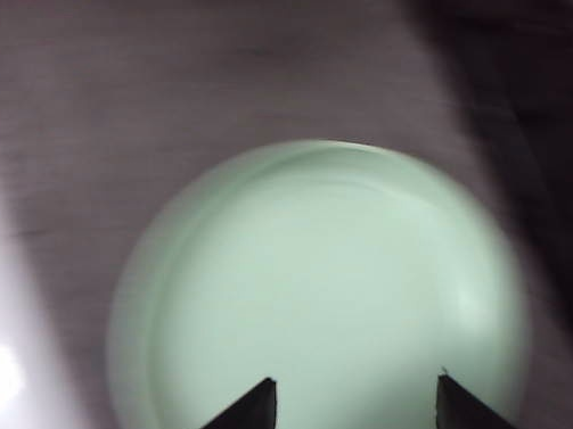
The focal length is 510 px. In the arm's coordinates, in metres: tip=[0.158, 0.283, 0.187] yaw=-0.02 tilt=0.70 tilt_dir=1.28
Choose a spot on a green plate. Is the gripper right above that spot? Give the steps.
Green plate: at (335, 270)
Where the gripper would land: (286, 412)
Offset right in the picture: about 0.022 m
Offset up in the picture: about 0.078 m
Picture right, in the arm's axes = (cos(yaw), sin(yaw)) = (cos(-0.02), sin(-0.02)) = (1.000, -0.020)
Picture up, in the arm's axes = (-sin(yaw), cos(yaw)) = (0.020, 1.000)
Move = offset right * picture right + offset up * picture up = 0.022 * (1.000, -0.020) + 0.078 * (0.020, 1.000) = (0.024, 0.078) m
Goal = tip + move = (0.158, 0.283) + (0.024, 0.078) = (0.182, 0.361) m
Length of the move = sqrt(0.024^2 + 0.078^2) = 0.082 m
Lined up (within 0.02 m)? 0.082 >= 0.02, so no
